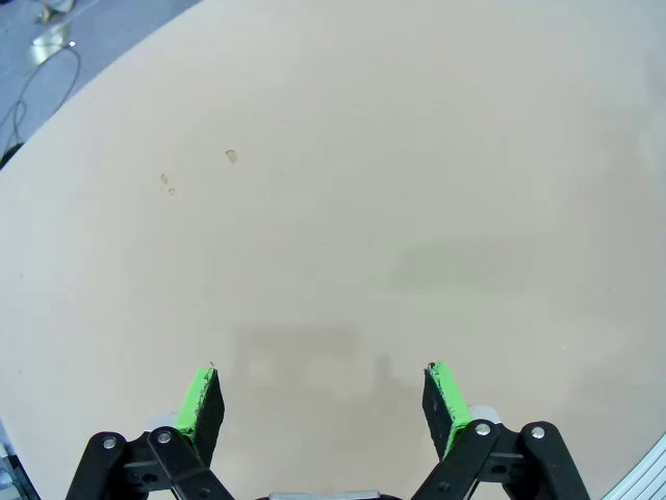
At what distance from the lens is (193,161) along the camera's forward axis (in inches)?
12.00

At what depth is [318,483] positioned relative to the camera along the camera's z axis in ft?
0.81

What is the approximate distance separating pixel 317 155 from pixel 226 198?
81 mm

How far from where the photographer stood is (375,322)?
10.55 inches

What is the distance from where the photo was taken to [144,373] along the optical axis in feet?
0.90

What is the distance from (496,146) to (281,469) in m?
0.31

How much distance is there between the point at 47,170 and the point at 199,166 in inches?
7.54

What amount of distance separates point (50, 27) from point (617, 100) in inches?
102.77

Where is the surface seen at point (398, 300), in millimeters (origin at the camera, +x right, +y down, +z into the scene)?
(53, 31, 270)

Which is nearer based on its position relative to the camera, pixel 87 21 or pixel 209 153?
pixel 209 153

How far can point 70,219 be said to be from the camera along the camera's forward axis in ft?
1.01

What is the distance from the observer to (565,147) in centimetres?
27.9

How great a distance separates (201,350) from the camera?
27.3 cm

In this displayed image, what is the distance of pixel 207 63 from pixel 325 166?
16.6 cm

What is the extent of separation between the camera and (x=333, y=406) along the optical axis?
260mm

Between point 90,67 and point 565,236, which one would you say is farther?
point 90,67

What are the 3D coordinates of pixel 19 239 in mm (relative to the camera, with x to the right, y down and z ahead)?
(-328, -21, 311)

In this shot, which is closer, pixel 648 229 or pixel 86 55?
pixel 648 229

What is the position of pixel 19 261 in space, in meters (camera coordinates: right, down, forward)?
(-0.322, 0.004, 0.306)

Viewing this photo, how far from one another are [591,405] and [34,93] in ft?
7.62

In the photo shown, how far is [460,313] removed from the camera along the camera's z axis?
0.868 feet
